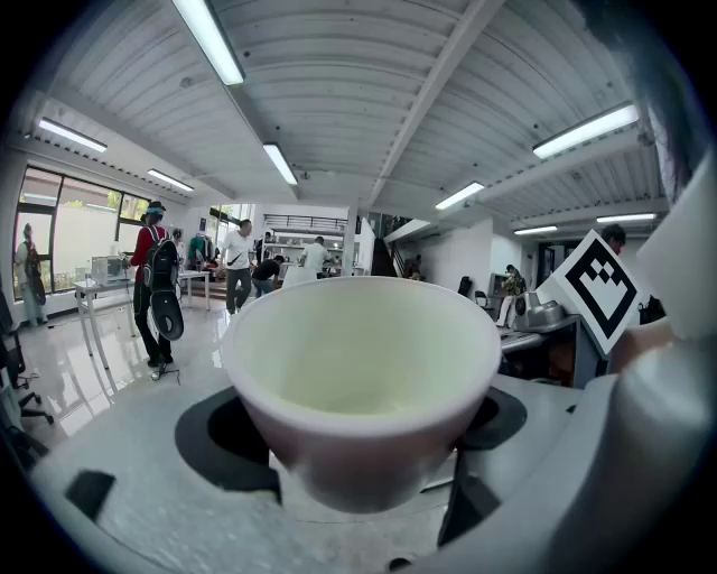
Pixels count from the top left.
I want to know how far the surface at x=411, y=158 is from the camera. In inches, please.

About 88.4 in.

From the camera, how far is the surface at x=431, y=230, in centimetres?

About 541.2 cm.

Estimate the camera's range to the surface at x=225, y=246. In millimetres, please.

About 2231 mm.

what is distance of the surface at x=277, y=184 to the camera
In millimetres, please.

About 3233 mm.

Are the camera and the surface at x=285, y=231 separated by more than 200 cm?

Yes.

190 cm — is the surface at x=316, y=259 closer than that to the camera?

No.

